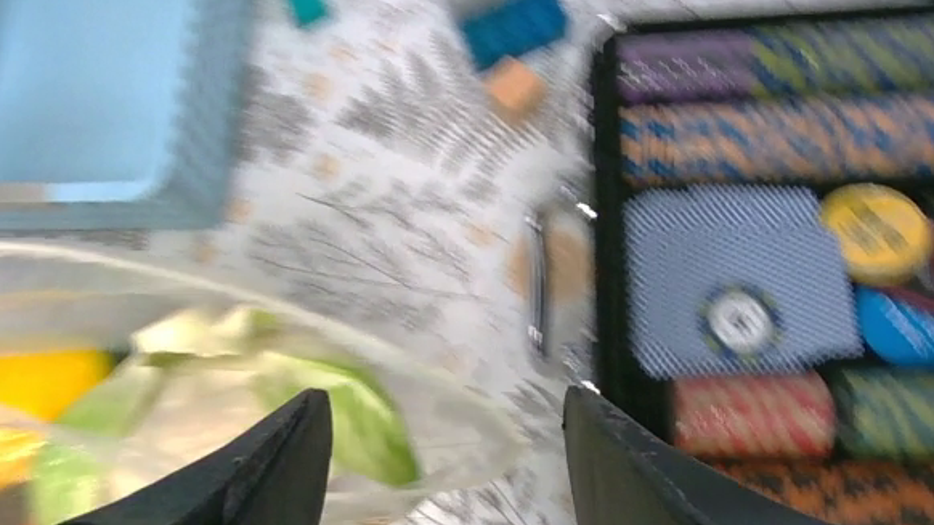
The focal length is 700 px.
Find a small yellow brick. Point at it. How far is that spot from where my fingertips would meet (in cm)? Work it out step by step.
Where the fingertips would meet: at (445, 401), depth ≈ 14.9 cm
Small yellow brick: at (515, 87), depth ≈ 40.1 cm
Forward = object depth - fingertip depth = 40.1 - 14.9 = 25.2 cm
Right of the fingertips ≈ 3.9 cm
Down from the fingertips ≈ -15.1 cm
Distance = √(forward² + right² + down²) = √(25.2² + 3.9² + (-15.1)²) = 29.6 cm
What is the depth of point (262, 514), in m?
0.098
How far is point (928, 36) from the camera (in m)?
0.350
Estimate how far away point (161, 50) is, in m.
0.471
